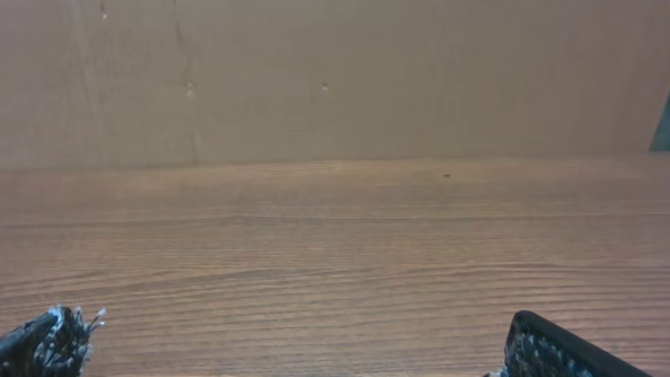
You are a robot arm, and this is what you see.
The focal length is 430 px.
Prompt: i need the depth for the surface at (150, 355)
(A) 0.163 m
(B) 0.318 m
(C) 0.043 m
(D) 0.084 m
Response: B

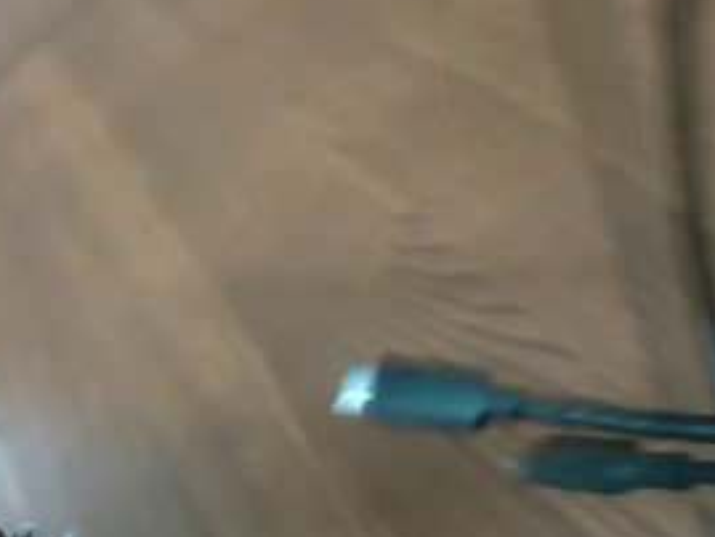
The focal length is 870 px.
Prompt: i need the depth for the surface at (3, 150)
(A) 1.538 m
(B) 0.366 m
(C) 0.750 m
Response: C

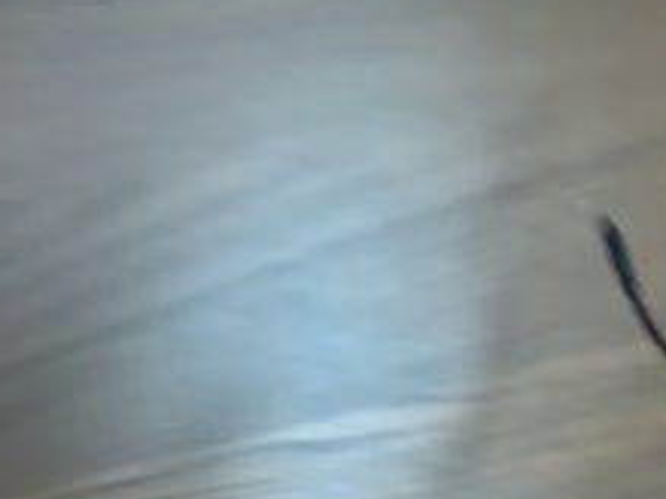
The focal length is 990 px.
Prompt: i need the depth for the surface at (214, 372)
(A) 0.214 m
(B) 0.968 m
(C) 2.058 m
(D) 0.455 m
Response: D

